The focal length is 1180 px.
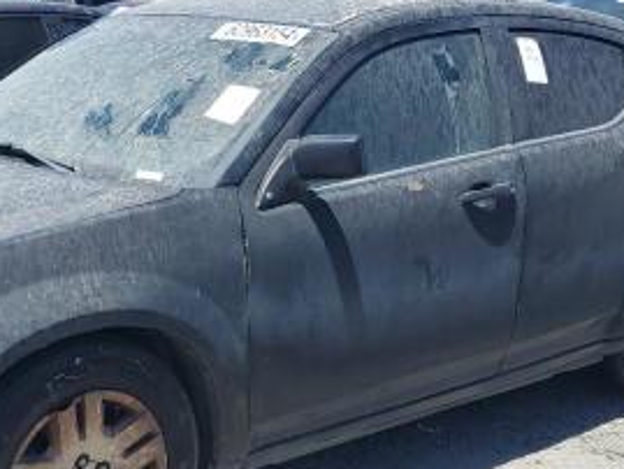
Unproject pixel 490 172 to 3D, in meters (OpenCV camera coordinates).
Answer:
(0.60, -0.20, 4.10)

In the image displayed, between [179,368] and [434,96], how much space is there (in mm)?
1378

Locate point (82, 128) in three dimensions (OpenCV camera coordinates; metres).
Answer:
(-0.74, -0.34, 3.77)

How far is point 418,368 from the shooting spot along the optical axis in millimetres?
3894

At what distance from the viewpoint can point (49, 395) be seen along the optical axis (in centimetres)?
291

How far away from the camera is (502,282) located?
13.5 feet

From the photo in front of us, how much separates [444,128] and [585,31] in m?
0.96

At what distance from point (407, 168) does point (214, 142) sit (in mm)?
700

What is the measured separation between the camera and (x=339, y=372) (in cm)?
362

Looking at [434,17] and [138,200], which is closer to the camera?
[138,200]

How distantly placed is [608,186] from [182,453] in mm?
2076

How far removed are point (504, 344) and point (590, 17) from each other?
1.40 metres

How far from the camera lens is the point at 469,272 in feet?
13.1

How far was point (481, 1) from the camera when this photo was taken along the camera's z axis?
435cm

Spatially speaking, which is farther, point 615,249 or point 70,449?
point 615,249

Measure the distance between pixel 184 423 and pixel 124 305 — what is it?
16.5 inches

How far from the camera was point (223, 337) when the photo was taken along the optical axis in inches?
129

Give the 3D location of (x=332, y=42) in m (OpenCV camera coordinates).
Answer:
(0.06, -0.59, 3.75)

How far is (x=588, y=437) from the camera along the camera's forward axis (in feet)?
15.6

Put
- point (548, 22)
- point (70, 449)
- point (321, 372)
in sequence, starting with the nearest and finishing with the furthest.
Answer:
point (70, 449), point (321, 372), point (548, 22)

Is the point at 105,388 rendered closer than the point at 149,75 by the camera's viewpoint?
Yes

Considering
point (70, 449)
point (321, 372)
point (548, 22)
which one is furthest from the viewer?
point (548, 22)

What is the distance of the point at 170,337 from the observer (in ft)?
10.5
